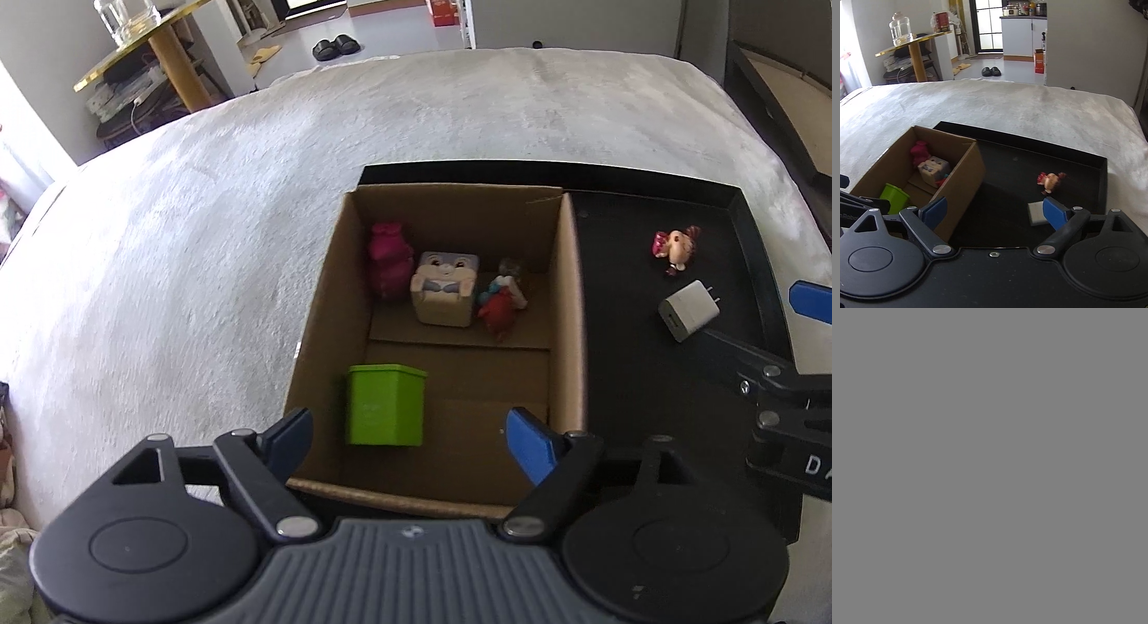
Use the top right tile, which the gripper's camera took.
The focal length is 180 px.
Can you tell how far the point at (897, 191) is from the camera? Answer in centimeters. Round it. about 25 cm
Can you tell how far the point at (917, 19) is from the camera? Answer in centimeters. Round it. about 127 cm
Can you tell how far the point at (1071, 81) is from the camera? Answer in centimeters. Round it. about 133 cm
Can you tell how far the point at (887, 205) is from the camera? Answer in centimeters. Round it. about 17 cm
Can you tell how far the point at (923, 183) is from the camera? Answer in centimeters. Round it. about 31 cm
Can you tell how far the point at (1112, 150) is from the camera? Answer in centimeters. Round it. about 35 cm
